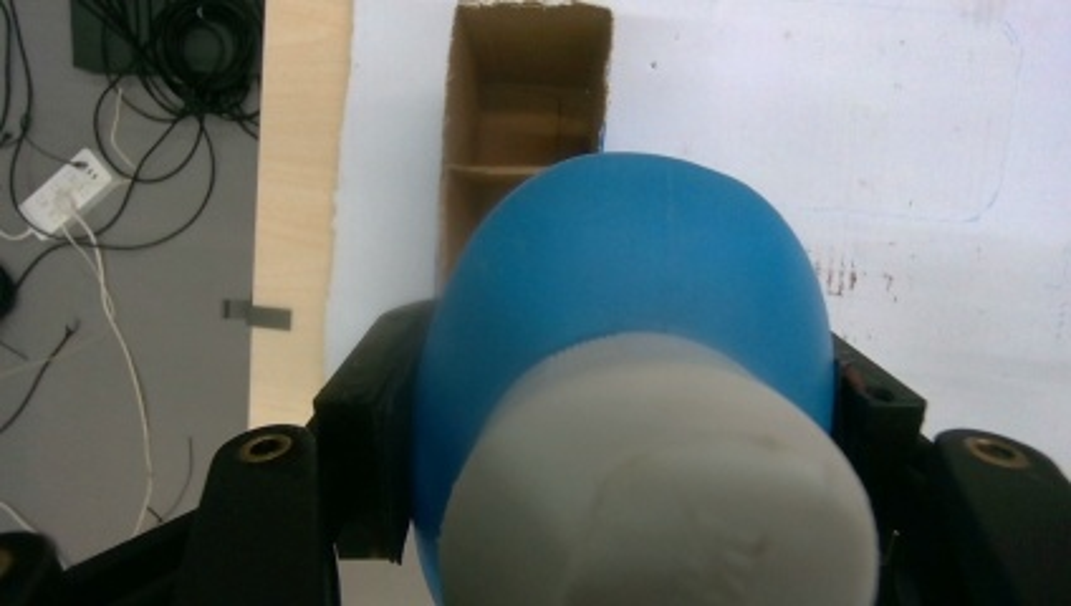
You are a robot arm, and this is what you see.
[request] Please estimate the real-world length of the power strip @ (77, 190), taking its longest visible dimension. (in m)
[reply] The estimate for the length of the power strip @ (77, 190) is 0.217 m.
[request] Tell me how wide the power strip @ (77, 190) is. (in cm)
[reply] Measured across, the power strip @ (77, 190) comes to 10.4 cm.
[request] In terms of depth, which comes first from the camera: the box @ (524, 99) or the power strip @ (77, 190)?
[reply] Of the box @ (524, 99) and the power strip @ (77, 190), the camera is closer to the box.
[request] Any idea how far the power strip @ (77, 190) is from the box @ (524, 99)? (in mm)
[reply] The distance from the power strip @ (77, 190) to the box @ (524, 99) is 1205 mm.
